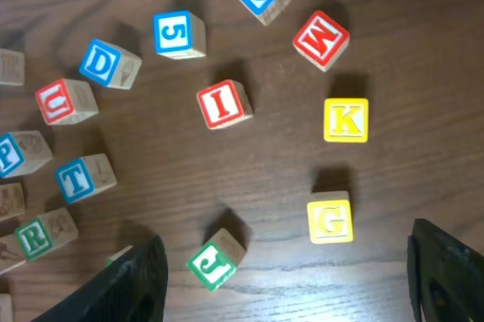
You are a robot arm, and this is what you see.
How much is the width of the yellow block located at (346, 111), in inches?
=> 1.2
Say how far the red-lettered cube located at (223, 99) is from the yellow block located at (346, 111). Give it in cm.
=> 9.0
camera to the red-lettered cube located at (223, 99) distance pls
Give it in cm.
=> 25.5
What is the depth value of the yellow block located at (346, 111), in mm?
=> 239
